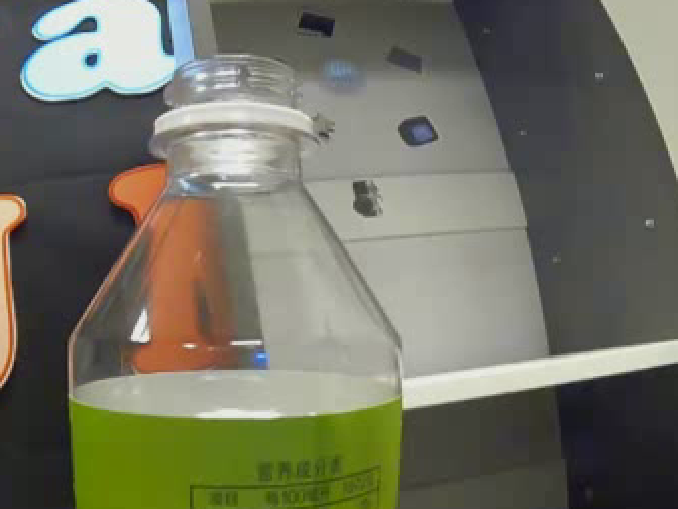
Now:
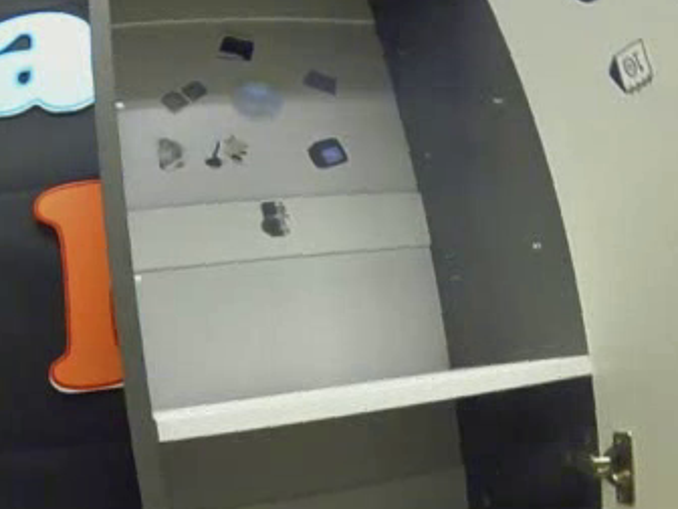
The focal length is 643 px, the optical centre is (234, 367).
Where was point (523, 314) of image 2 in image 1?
[633, 295]
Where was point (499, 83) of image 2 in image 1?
[598, 56]
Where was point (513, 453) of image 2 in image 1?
[618, 442]
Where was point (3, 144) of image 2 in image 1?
[71, 127]
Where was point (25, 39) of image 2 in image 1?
[90, 21]
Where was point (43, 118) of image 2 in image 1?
[113, 100]
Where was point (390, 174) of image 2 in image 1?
[481, 153]
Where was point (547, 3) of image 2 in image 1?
out of view
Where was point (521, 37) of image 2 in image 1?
[623, 8]
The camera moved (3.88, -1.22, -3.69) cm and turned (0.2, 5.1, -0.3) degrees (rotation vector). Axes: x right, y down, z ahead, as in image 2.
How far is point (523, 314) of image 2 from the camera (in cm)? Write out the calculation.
In image 1: (633, 295)
Lens distortion: too large to triangulate
Depth ≈ 54.9 cm
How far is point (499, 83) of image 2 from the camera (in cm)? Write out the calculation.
In image 1: (598, 56)
Lens distortion: too large to triangulate
Depth ≈ 50.5 cm
